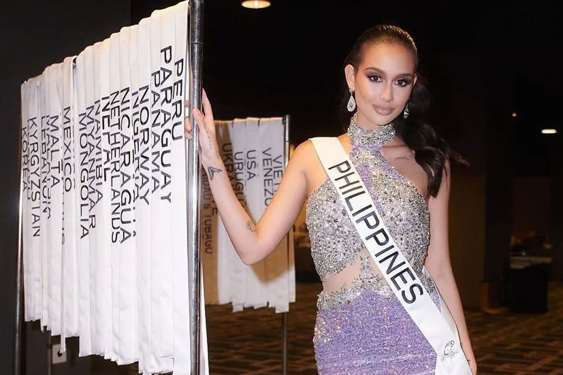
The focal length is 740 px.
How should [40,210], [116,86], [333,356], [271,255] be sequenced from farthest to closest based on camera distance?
[271,255]
[40,210]
[116,86]
[333,356]

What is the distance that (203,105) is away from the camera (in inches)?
70.1

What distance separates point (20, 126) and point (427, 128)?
2004mm

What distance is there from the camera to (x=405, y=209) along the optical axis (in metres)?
1.93

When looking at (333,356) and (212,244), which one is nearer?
(333,356)

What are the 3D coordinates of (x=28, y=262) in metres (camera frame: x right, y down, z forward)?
(-1.06, 0.31, 3.06)

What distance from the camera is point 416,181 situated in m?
1.99

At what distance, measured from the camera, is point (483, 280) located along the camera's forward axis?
9493 millimetres

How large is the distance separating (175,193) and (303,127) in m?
10.8

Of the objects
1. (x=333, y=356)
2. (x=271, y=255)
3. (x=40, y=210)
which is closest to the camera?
(x=333, y=356)

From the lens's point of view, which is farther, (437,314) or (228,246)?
(228,246)

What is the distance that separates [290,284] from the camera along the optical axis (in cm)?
397

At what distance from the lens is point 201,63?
1.78 metres

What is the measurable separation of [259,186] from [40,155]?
1356mm

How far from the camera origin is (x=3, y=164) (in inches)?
156

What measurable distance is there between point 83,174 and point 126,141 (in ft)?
1.40

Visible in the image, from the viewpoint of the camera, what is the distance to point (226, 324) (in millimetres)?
8283

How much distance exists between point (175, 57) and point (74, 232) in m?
0.95

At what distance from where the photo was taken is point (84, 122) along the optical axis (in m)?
2.50

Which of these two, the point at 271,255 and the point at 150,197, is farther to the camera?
the point at 271,255

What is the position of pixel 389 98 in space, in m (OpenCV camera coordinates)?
(0.27, -0.23, 1.87)

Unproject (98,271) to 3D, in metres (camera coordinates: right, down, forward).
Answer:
(-0.58, 0.26, 2.31)

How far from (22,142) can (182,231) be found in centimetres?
164
